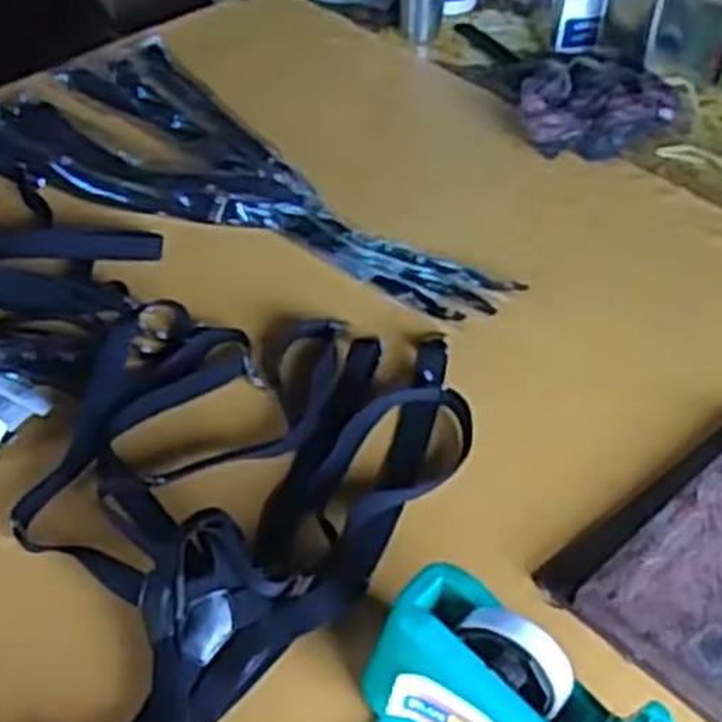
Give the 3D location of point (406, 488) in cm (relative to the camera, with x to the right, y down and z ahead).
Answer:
(3.8, 10.7, 86.1)

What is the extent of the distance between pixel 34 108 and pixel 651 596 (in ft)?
2.973

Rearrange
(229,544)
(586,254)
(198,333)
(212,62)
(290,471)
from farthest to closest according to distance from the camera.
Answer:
(212,62) > (586,254) > (198,333) > (290,471) > (229,544)

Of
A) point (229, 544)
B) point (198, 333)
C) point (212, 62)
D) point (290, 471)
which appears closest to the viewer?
point (229, 544)

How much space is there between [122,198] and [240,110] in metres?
0.227

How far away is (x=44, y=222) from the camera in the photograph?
108.2cm

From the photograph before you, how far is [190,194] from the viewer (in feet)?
3.661

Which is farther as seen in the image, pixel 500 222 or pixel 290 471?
pixel 500 222

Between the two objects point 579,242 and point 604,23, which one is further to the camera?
point 604,23

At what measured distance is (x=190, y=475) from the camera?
85.3 centimetres

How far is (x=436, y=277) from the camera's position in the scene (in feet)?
3.465

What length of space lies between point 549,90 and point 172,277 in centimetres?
48.7

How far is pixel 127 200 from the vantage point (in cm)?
111.7

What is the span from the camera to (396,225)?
1108 millimetres

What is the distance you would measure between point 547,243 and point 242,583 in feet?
1.772

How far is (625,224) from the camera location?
1147mm

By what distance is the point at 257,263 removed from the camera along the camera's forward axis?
1.069 m

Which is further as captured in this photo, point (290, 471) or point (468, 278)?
point (468, 278)

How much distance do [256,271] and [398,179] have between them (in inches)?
8.21

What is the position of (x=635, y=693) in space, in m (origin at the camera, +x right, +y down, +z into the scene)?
(0.201, 0.244, 0.749)

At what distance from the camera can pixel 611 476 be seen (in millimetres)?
879

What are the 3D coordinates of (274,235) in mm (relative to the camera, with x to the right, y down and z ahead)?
(-92, -132, 1094)

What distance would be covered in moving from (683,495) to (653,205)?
1.449 feet
